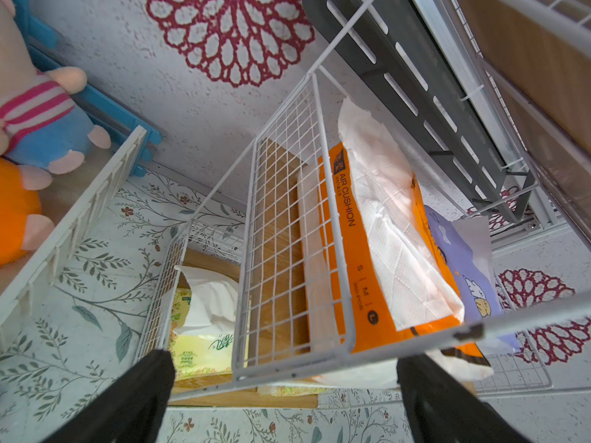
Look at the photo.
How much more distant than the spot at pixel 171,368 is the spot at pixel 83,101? 22.1 cm
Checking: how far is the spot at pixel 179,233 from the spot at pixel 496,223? 79.3 cm
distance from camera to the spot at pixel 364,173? 16.0 cm
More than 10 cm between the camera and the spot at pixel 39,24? yes
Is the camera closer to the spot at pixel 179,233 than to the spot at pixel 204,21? no
